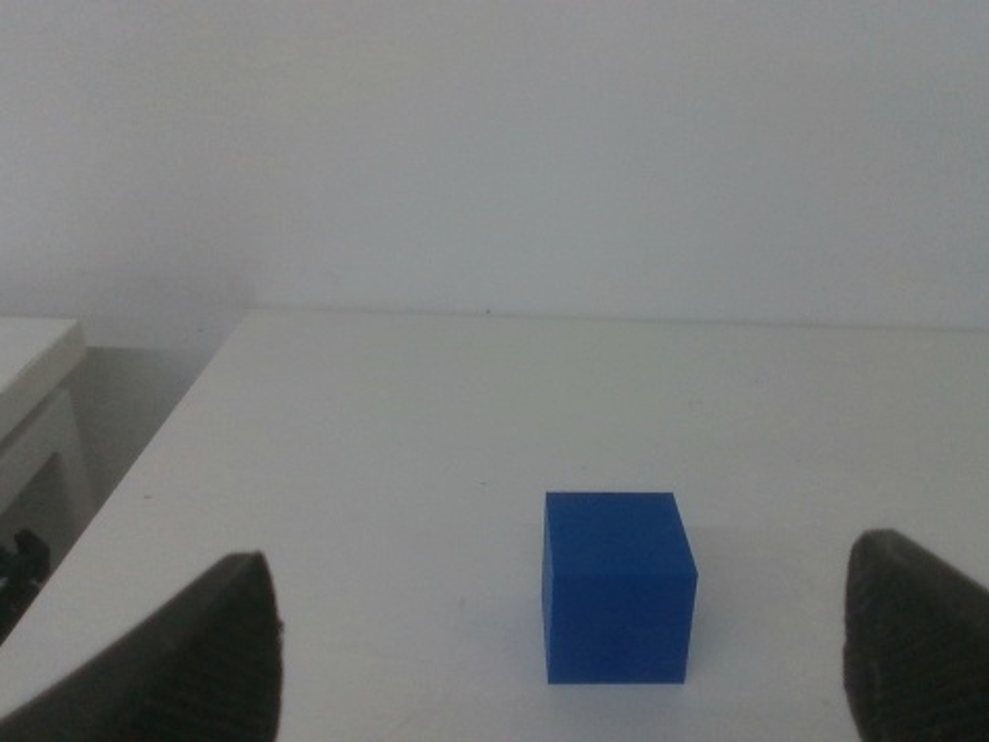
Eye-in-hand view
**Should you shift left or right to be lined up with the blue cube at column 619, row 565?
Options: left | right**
right

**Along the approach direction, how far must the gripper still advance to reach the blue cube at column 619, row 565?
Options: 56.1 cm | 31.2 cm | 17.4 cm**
17.4 cm

